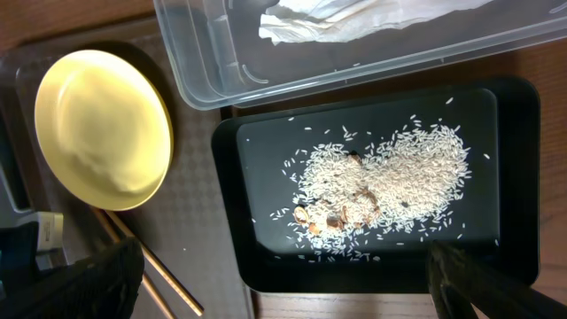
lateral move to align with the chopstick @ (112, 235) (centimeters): 22.5 to the left
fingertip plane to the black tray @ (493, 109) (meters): 0.177
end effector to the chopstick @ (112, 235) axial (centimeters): 23.0
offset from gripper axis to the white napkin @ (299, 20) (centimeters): 1.5 to the right, 7.6 up
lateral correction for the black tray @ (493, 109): right
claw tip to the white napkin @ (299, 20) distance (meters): 0.220
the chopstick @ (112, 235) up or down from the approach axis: down
